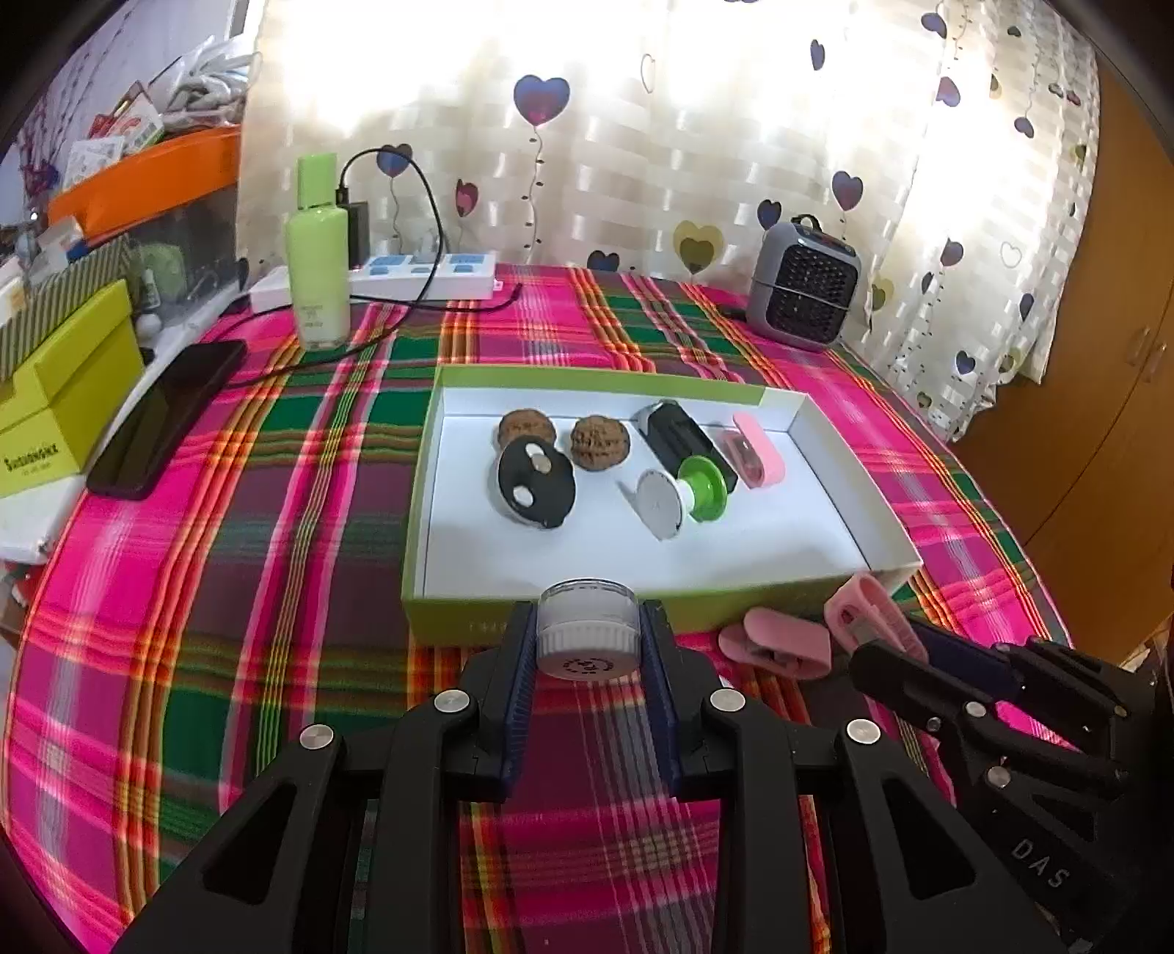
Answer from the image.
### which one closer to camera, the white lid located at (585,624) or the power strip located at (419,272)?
the white lid

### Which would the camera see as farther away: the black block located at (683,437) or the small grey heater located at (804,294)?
the small grey heater

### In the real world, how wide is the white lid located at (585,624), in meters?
~0.025 meters

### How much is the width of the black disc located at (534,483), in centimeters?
~4.0 centimeters

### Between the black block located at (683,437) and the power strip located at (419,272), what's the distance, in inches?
~11.7 inches

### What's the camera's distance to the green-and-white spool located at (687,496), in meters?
~0.202 meters

